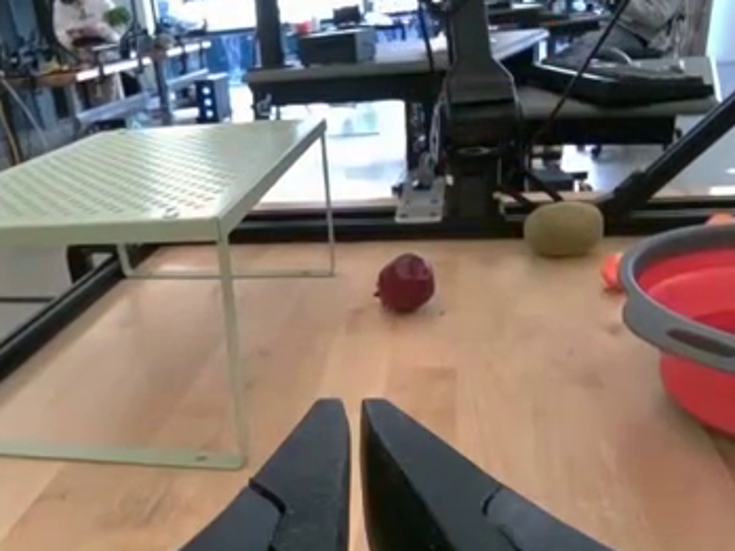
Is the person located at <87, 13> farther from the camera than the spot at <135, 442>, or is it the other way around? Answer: It would be the person located at <87, 13>.
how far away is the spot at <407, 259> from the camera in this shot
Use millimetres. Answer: Depth: 580 millimetres.
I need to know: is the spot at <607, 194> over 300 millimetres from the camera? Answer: Yep.
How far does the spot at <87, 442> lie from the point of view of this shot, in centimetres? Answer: Depth: 41.5 centimetres.
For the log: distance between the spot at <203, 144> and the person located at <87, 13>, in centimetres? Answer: Somewhere around 373.6 centimetres.
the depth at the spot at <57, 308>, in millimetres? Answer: Around 589 millimetres.
